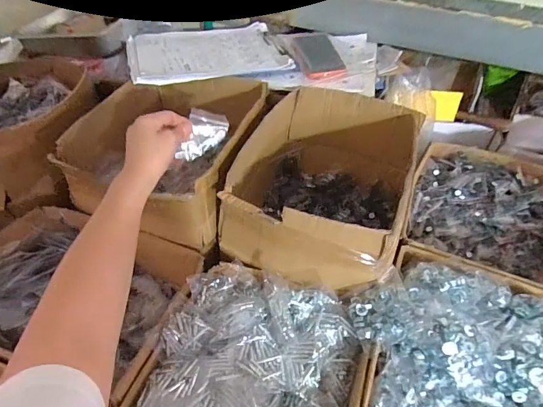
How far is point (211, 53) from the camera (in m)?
0.78
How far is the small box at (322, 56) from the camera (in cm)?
76.2
